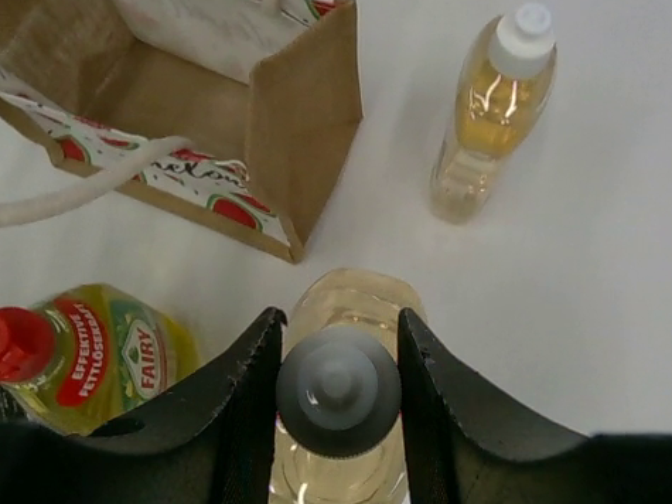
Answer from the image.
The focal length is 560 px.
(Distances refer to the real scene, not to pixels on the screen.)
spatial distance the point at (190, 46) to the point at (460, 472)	445 mm
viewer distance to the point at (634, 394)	392 mm
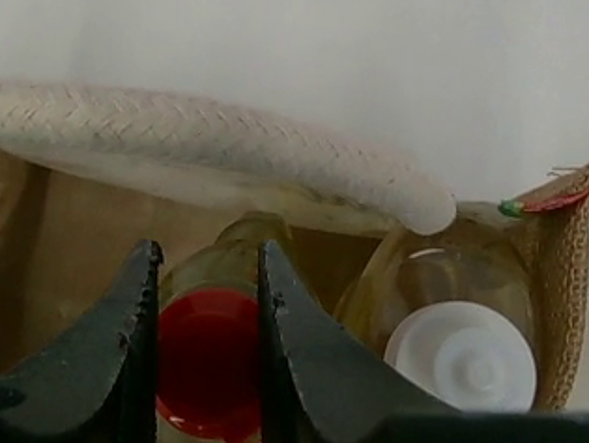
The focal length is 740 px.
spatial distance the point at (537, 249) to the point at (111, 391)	155 mm
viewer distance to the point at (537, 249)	207 mm
